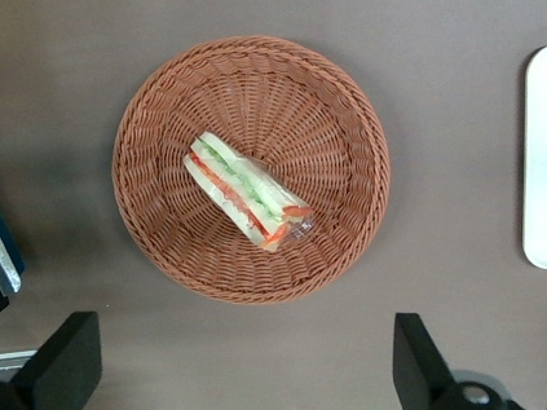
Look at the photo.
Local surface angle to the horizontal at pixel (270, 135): 1°
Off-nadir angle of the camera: 19°
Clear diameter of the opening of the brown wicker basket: 0.274 meters
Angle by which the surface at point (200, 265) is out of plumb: 36°
